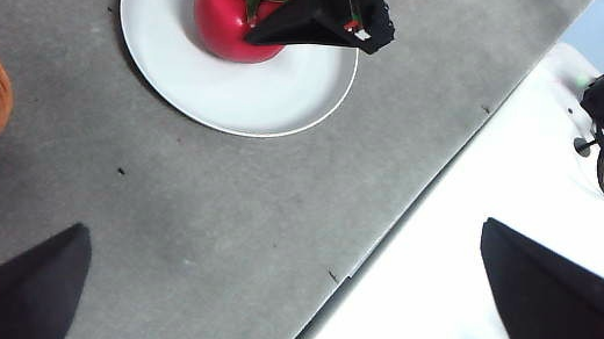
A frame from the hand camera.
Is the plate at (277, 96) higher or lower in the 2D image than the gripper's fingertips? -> Higher.
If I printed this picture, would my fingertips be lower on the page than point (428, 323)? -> Nope.
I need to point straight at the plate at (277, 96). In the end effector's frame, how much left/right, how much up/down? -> Left 0.9 centimetres, down 6.2 centimetres.
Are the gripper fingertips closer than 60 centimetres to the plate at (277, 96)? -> Yep.
